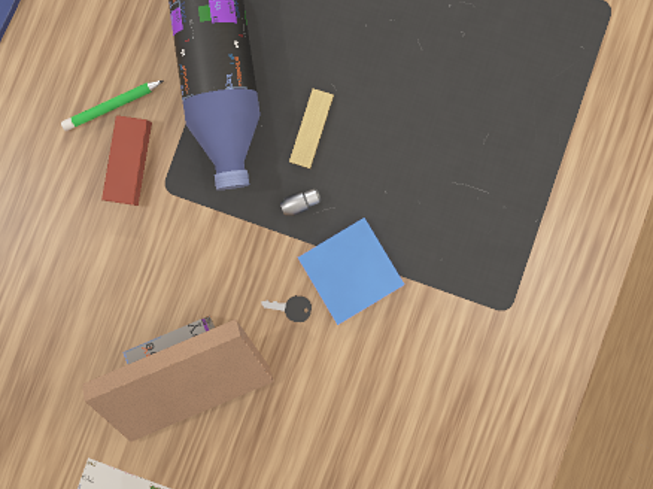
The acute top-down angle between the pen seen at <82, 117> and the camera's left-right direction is 24°.
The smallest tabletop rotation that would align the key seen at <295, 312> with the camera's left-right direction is 9°.
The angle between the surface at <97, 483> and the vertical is 90°.
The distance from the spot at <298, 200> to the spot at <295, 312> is 10.3 cm.
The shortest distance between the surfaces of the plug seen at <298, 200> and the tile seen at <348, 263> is 3.2 cm.
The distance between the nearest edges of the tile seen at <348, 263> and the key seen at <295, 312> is 1.1 cm.
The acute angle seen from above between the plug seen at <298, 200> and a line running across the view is 21°.
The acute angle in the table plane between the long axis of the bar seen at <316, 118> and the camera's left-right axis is 72°.
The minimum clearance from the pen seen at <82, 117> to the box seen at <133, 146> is 1.0 cm.
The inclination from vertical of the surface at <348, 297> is 90°.
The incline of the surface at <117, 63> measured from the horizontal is 0°.
